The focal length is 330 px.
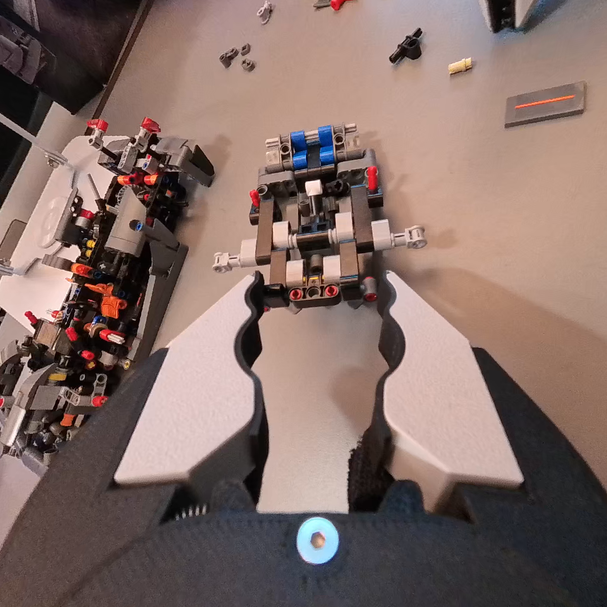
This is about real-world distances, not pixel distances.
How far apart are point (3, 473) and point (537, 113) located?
484 mm

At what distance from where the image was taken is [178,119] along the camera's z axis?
1.100 feet

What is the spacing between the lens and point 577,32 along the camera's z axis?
162 millimetres

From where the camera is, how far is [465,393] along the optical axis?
0.07m

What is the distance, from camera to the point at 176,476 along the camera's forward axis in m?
0.06

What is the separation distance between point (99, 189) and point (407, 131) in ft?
1.07

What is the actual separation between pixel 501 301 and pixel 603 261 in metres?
0.04

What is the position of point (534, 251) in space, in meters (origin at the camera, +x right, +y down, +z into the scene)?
(0.105, -0.024, 0.145)

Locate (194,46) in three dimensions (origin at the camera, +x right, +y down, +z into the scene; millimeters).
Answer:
(-110, -267, 358)

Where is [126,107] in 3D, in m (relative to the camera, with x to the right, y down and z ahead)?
(-0.201, -0.226, 0.400)

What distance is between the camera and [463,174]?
0.564ft

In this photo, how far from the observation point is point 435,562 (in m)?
0.04

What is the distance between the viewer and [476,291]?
0.503 feet

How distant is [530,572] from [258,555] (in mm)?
38

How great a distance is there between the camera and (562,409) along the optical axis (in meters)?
0.12

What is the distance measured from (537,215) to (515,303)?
1.71 inches

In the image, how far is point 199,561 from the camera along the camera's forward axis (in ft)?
0.15
